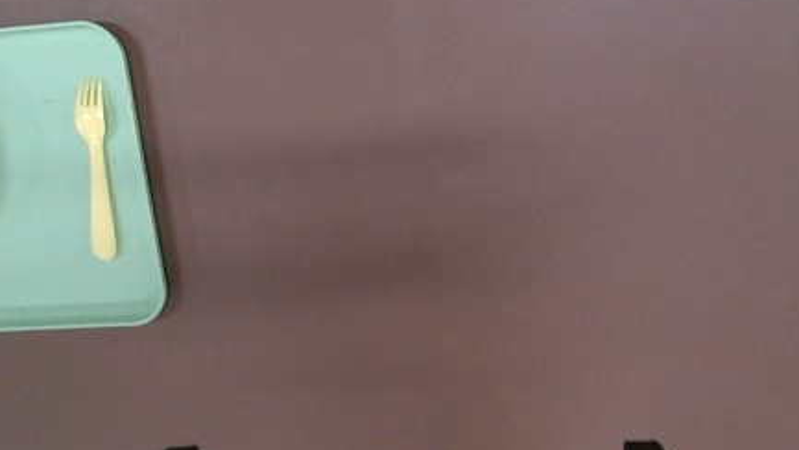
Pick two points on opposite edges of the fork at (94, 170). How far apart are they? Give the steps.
Actual size ≈ 15.6 cm
Edge pixels: (86, 78), (103, 258)
Size in pixels = √((103 − 86)² + (258 − 78)²) = 181 px
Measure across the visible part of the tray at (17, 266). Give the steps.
Actual size ≈ 26.9 cm
Edge pixels: (4, 31), (17, 329)
Size in pixels = √((17 − 4)² + (329 − 31)²) = 298 px
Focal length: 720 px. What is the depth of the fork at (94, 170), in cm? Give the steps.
Distance from the camera = focal length × actual size / size in pixels = 720 × 15.6 / 181 = 62.1 cm
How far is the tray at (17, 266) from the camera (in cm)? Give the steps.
Distance from the camera = focal length × actual size / size in pixels = 720 × 26.9 / 298 = 65.0 cm
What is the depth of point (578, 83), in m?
0.56
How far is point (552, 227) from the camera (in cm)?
58.6
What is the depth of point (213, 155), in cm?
59.8
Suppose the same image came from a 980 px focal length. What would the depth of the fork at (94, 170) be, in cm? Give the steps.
Distance from the camera = focal length × actual size / size in pixels = 980 × 15.6 / 181 = 84.5 cm
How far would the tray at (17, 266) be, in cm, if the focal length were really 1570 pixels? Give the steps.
Distance from the camera = focal length × actual size / size in pixels = 1570 × 26.9 / 298 = 141.7 cm
